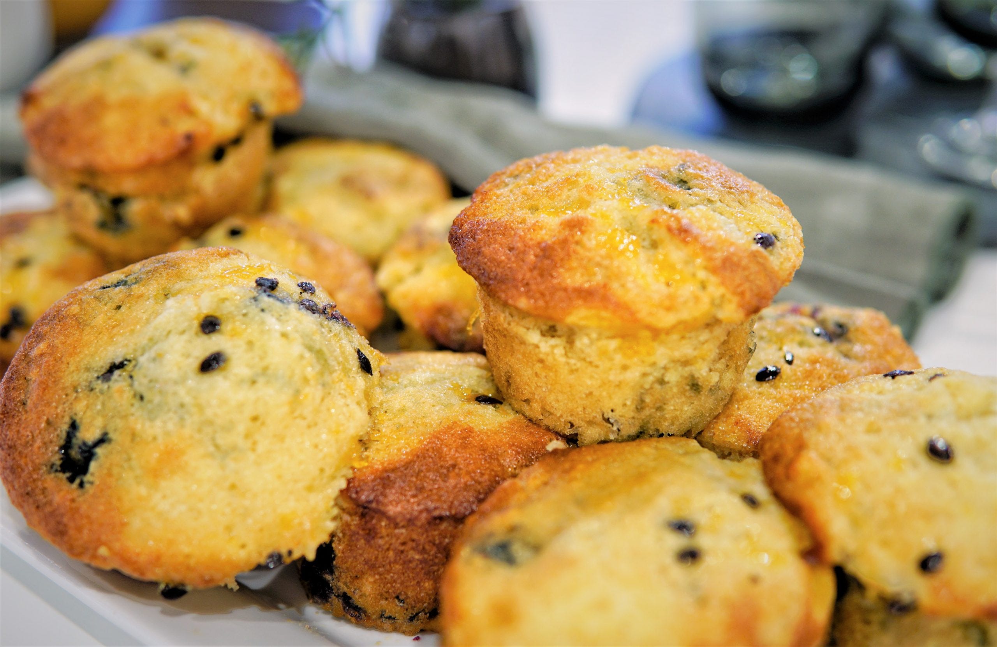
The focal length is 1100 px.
Q1. I'm curious how wide the muffin near (623, 284) is. Measure in millimetres.
A1. about 65 millimetres

Q2. distance camera the green cloth napkin near (823, 194)
Measure in millimetres.
A2. about 365 millimetres

Q3. How far into the scene is the muffin near (623, 284), counting from the camera, in millimetres?
A3. about 211 millimetres

